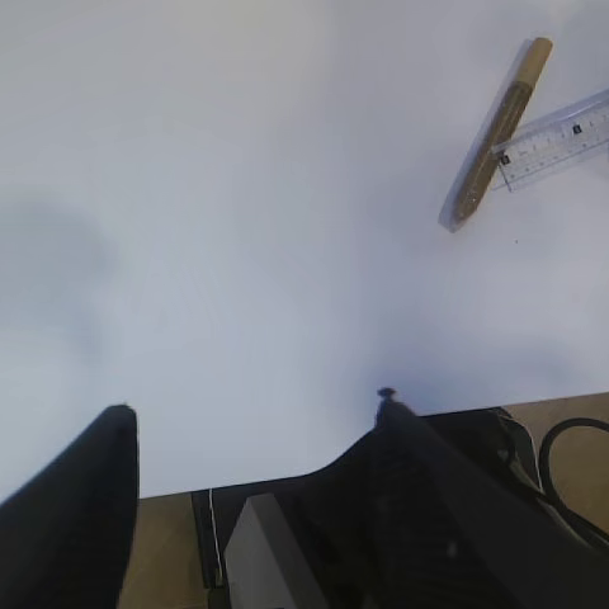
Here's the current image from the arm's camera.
Query: How far do the fingertips need to slide left or right to match up with the ruler? Give it in cm.
Result: Right: 20.2 cm.
Query: Advance the TCP 40 cm along its approach direction: would it remain short of the ruler?
Result: No.
